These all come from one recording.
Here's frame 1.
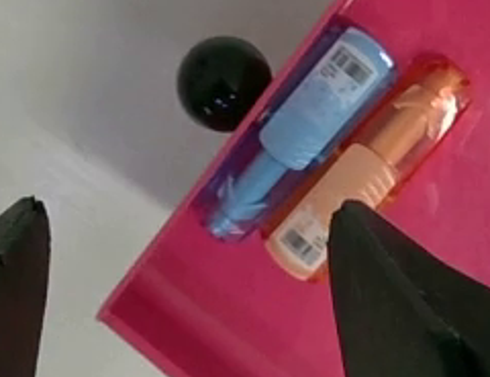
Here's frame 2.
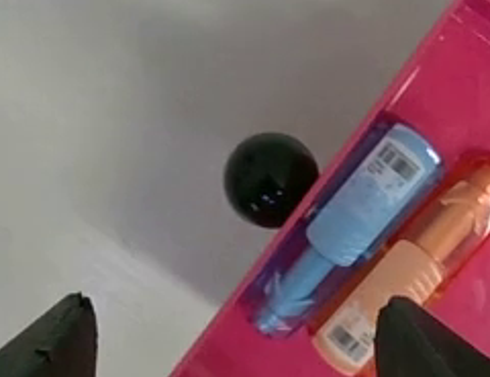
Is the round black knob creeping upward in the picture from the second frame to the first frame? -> Yes
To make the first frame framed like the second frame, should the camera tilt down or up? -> Up
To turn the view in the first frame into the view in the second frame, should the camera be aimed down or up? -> Up
